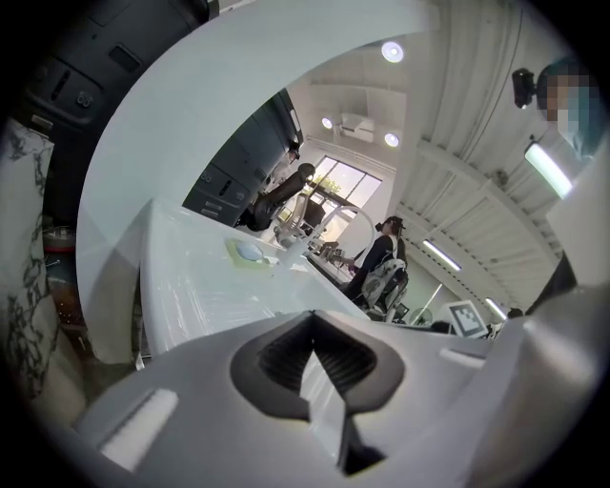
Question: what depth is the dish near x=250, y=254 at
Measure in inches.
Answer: It's about 13.7 inches away.

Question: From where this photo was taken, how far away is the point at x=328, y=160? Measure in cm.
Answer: I'd say 617.7 centimeters.

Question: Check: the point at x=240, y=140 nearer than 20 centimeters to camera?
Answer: No

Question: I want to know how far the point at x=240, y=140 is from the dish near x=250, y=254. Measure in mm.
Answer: Approximately 489 millimeters.

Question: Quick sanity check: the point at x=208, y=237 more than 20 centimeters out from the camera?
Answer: Yes

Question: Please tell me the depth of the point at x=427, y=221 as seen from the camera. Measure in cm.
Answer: I'd say 282.0 centimeters.

